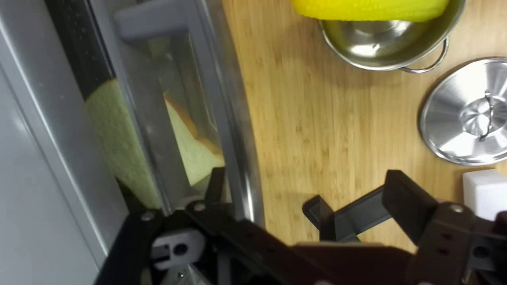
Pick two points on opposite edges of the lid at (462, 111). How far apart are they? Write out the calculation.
Actual size ~ 11.2 cm
Edges: (462, 66), (462, 164)
Apparent size = 164 - 66 = 98 px
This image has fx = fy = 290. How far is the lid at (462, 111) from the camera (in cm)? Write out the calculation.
Distance from the camera = focal length * actual size / apparent size = 290 * 11.2 / 98 = 33.1 cm
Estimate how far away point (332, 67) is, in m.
0.330
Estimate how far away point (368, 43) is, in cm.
30.8
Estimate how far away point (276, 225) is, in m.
0.435
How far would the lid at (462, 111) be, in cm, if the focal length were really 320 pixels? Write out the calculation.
Distance from the camera = focal length * actual size / apparent size = 320 * 11.2 / 98 = 36.6 cm
